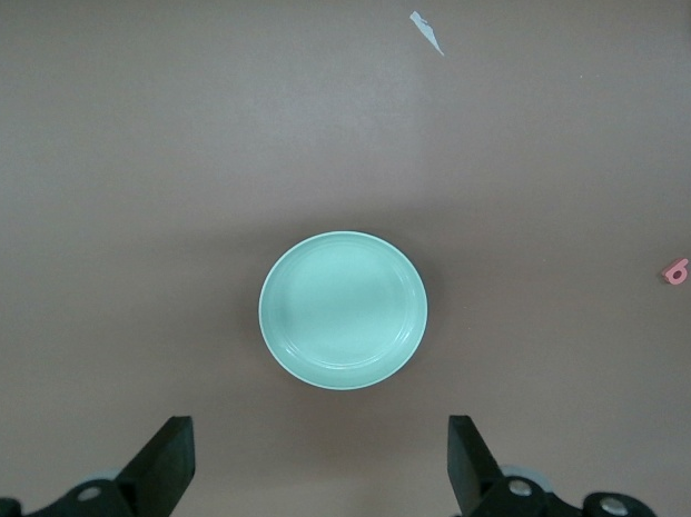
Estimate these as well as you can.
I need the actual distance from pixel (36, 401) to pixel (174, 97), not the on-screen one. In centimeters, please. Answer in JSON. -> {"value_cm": 42.1}
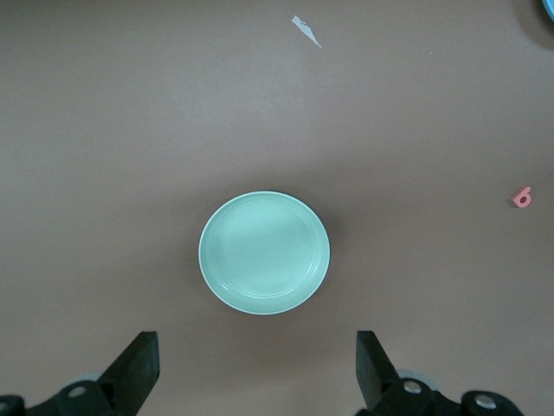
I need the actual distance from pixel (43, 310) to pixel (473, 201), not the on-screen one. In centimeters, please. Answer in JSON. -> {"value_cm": 71.3}
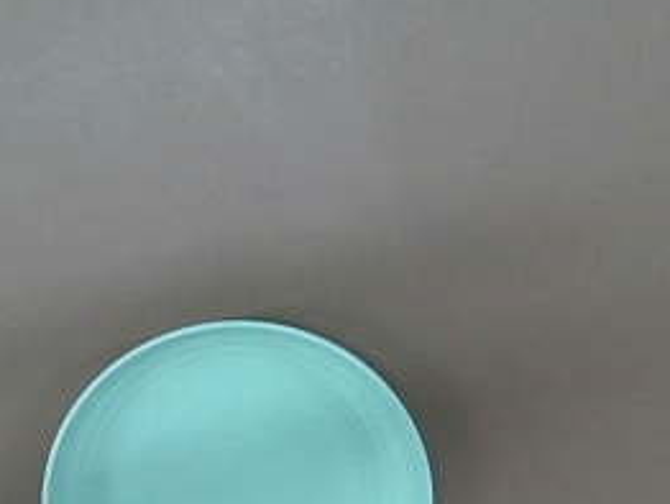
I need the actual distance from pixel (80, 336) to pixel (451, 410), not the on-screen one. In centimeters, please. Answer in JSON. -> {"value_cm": 19.7}
